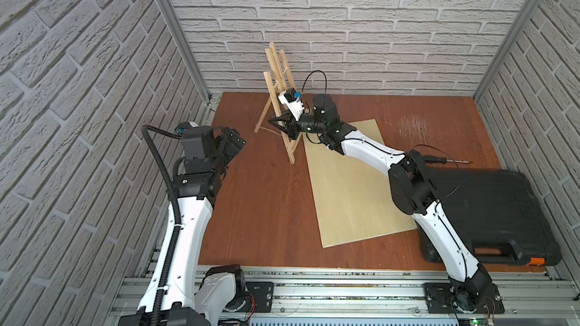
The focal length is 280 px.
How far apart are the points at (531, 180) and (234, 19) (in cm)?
114.3
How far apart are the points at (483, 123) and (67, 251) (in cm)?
138.1
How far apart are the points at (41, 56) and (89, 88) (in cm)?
12.3
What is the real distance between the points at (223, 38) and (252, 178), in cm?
52.5
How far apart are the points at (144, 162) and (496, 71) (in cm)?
128.7
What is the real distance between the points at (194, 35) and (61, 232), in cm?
71.6
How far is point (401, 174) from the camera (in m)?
0.62
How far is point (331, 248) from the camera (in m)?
0.84
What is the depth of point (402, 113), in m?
1.18
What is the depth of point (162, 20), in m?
0.94
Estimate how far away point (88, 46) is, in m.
0.64
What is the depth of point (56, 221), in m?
0.57
